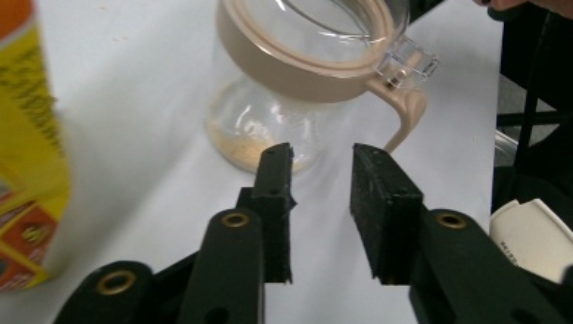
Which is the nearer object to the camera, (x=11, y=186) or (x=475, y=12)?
(x=11, y=186)

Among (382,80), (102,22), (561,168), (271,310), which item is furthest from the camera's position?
(561,168)

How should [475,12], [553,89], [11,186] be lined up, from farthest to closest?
1. [553,89]
2. [475,12]
3. [11,186]

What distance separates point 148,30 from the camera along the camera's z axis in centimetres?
22.4

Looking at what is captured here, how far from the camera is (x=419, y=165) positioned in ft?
0.783

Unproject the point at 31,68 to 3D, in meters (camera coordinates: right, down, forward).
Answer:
(-0.074, -0.027, 0.094)

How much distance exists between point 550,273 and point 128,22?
0.322 meters

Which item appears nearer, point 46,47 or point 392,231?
point 392,231

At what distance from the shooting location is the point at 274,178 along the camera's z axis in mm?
88

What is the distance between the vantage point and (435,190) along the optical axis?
0.232 metres

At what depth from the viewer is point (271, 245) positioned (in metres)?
0.080

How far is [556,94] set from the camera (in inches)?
46.39

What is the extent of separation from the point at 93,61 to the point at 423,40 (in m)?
0.285

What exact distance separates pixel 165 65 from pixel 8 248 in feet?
0.454

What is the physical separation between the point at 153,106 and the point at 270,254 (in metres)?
0.152

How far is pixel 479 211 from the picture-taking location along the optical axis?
0.235 m

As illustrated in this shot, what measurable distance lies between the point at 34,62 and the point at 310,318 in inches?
6.24

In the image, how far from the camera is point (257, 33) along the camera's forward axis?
0.124 m

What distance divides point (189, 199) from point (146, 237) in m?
0.029

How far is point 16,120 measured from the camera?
94 millimetres

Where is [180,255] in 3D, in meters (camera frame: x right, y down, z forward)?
(-0.054, 0.048, 0.162)

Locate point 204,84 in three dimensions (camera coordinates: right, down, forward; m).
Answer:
(-0.055, -0.052, 0.216)

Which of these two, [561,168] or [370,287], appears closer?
[370,287]
